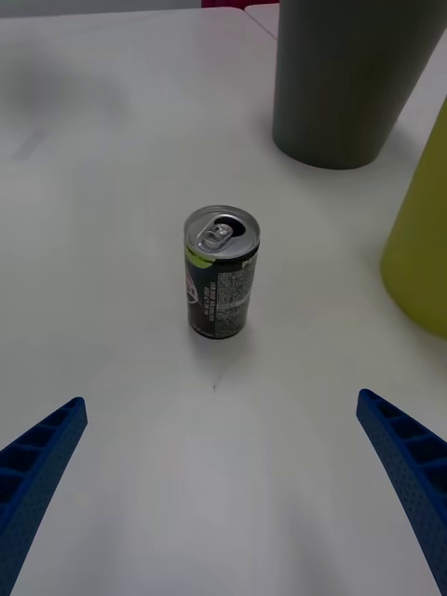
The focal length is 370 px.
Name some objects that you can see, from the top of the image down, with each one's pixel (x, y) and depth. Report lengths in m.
black soda can: [222, 243], 0.243 m
yellow-green bin: [413, 261], 0.309 m

